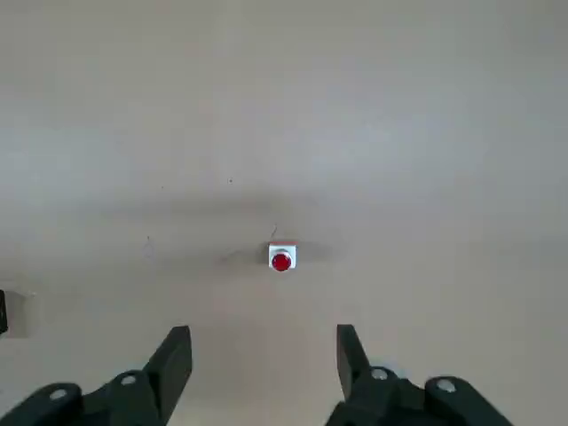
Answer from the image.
Teleop check — nudging the hand 100 mm forward, would it still be short of the red cap near column 281, row 259? Reply YES or NO.

YES.

